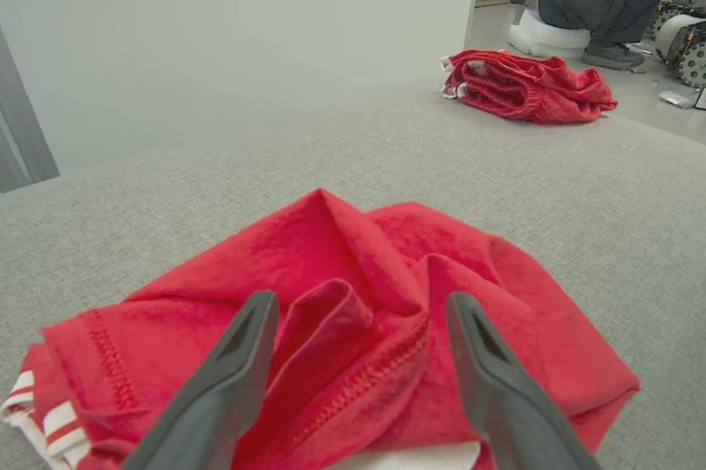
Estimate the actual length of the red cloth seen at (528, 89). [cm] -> 18.6 cm end to end.
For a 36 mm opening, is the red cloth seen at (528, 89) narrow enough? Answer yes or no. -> No.
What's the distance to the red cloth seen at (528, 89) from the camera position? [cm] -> Approximately 41.1 cm.
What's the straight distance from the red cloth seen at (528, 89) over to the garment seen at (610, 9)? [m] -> 2.038 m
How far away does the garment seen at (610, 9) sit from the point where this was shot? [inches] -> Roughly 73.3 in from the viewpoint.
